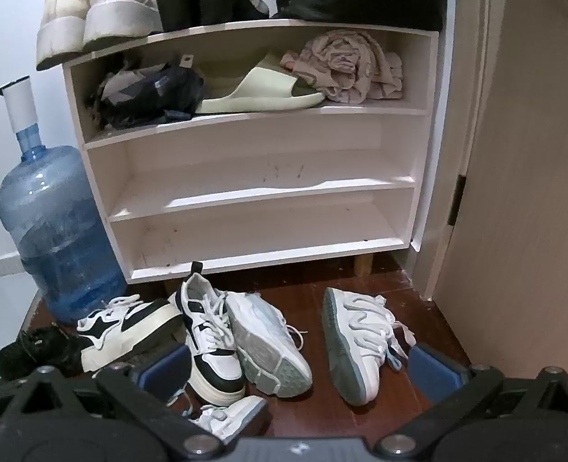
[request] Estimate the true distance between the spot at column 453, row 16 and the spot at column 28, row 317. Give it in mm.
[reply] 1162 mm
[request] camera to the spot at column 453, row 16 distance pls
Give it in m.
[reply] 0.441 m
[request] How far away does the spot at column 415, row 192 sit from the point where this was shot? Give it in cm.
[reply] 65.9 cm
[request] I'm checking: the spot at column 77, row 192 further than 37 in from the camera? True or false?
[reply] False
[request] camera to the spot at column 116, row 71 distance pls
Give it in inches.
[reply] 20.3 in
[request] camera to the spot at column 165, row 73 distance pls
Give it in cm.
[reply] 48.6 cm
